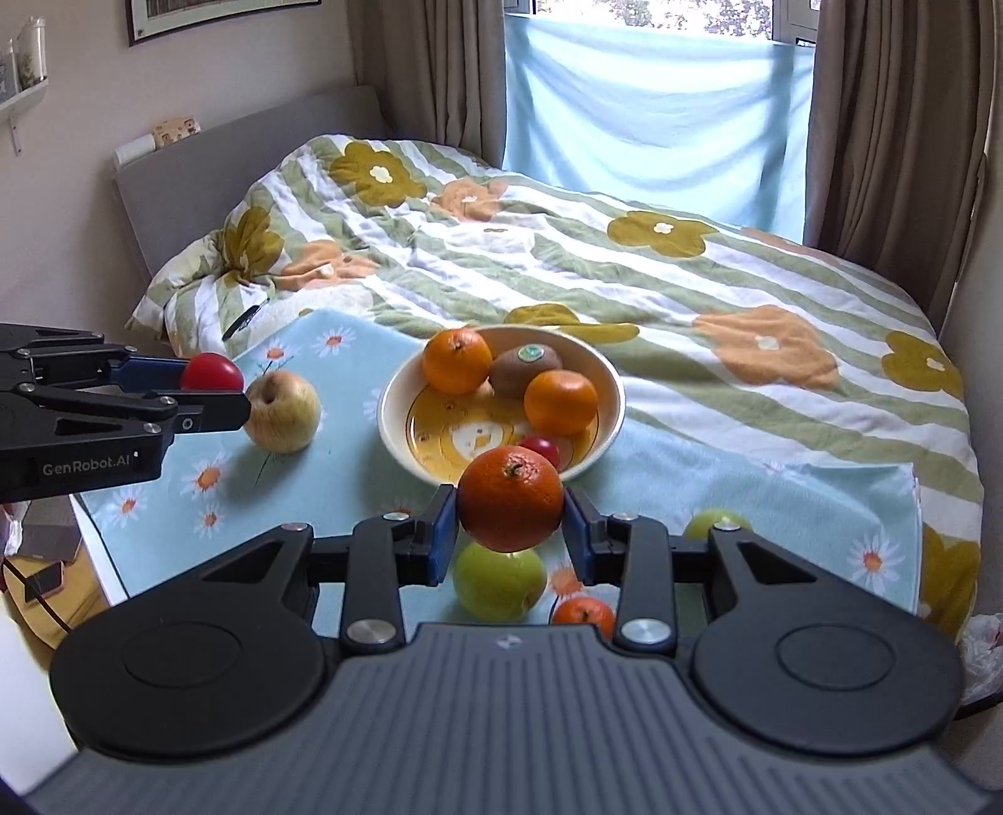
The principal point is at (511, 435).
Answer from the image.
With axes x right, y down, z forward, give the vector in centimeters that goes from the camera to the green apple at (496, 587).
(-0.6, 11.2, 24.5)

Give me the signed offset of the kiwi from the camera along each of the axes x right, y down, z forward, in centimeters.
(0.9, -1.8, 39.7)

